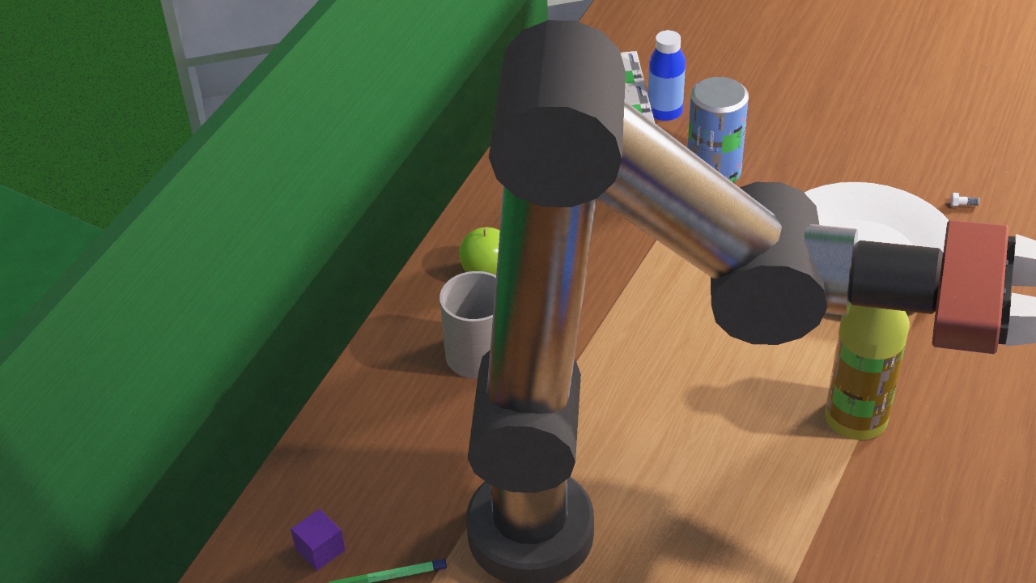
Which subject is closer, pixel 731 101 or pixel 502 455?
pixel 502 455

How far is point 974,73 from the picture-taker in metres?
1.93

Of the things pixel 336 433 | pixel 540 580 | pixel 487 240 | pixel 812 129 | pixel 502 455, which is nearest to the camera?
pixel 502 455

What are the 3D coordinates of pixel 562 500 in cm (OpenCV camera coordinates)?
(4.1, 19.2, 137.4)

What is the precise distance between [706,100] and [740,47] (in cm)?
30.5

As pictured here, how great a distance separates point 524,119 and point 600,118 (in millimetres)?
51

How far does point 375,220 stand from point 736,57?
0.53 metres

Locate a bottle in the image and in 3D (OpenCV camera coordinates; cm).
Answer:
(865, 371), at (33.5, 7.7, 144.0)

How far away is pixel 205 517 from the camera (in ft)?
6.01

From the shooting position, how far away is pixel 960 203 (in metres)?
1.75

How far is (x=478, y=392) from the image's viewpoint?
1309 mm

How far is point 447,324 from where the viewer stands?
1.55 metres

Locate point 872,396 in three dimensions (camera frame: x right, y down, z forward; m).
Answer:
(0.347, 0.103, 1.464)

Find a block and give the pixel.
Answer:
(318,539)

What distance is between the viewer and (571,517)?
141.3 cm

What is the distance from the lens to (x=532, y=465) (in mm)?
1286

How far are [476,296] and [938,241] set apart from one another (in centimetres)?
53.2

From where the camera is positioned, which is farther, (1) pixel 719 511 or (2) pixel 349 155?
(2) pixel 349 155

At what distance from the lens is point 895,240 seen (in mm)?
1710
